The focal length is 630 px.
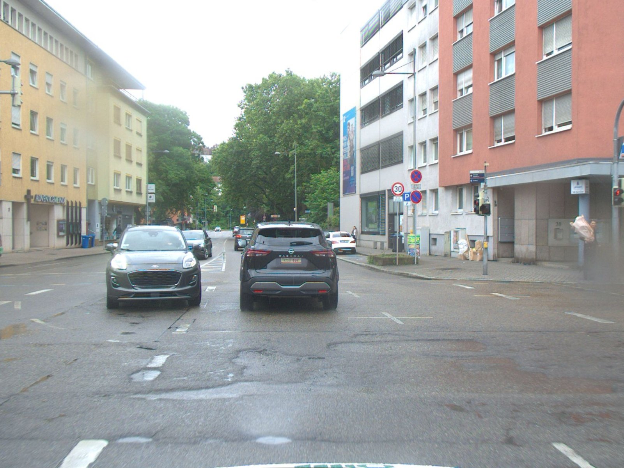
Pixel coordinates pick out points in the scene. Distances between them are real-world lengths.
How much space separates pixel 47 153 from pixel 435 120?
1046 inches

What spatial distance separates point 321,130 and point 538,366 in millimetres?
68443

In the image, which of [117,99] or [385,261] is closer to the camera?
[385,261]

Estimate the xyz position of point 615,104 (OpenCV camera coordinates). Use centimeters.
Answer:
(1072, -436, 2223)

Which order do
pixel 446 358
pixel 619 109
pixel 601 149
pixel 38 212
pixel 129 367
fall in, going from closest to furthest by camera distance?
1. pixel 129 367
2. pixel 446 358
3. pixel 619 109
4. pixel 601 149
5. pixel 38 212

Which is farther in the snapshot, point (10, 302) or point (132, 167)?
point (132, 167)

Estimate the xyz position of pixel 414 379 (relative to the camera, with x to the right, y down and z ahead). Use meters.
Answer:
(1.04, 1.41, 6.41)

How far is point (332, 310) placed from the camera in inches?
437

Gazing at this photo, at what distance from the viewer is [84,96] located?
5082 cm

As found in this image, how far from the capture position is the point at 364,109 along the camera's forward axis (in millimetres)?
49594

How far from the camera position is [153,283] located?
38.0ft

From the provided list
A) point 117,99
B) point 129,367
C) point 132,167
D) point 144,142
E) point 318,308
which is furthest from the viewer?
point 144,142

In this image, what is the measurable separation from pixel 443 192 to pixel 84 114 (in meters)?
31.2

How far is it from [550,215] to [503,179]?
2440 millimetres

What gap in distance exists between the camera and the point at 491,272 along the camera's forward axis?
900 inches

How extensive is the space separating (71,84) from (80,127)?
345cm

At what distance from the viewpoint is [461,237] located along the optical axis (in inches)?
1247

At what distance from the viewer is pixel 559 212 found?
25643 mm

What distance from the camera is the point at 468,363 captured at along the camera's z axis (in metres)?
7.19

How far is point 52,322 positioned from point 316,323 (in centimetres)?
428

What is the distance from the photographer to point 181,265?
11.8m

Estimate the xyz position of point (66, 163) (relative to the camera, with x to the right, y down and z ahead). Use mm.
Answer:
(-18341, -4999, 47016)

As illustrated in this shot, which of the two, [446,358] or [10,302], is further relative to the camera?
[10,302]
